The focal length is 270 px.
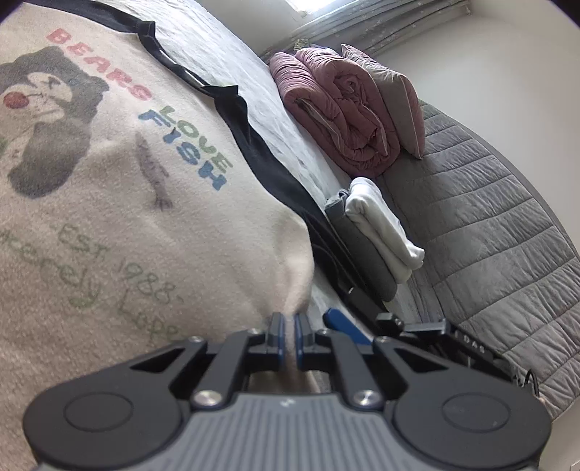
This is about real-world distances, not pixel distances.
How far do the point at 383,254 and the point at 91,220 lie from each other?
427mm

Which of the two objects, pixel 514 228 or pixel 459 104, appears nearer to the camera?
pixel 514 228

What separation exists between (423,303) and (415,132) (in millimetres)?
650

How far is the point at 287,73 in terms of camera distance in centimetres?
83.9

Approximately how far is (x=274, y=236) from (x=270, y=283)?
4.7 centimetres

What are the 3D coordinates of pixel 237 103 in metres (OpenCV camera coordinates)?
(-0.058, -0.180, 0.281)

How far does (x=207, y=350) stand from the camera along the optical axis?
0.300ft

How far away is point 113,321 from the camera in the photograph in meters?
0.079

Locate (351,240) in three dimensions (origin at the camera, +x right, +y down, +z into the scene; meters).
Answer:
(0.105, -0.025, 0.432)

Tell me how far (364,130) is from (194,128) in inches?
33.79

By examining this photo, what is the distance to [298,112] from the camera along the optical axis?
78.6 centimetres

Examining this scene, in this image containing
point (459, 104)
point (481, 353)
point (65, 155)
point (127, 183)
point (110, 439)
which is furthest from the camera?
point (459, 104)

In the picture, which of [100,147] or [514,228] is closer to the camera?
[100,147]

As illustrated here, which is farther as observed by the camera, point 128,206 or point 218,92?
point 218,92

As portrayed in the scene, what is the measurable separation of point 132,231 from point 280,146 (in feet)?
1.145

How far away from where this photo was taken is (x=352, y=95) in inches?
31.72

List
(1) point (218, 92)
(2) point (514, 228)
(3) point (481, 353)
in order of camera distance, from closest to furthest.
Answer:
(3) point (481, 353)
(1) point (218, 92)
(2) point (514, 228)

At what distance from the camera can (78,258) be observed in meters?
0.077

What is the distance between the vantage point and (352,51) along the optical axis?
1.005m

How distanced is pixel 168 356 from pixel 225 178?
0.148 meters

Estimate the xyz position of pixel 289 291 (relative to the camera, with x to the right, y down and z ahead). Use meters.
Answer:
(0.002, 0.024, 0.182)

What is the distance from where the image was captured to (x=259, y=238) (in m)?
0.191

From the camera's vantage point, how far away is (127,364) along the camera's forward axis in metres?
0.068
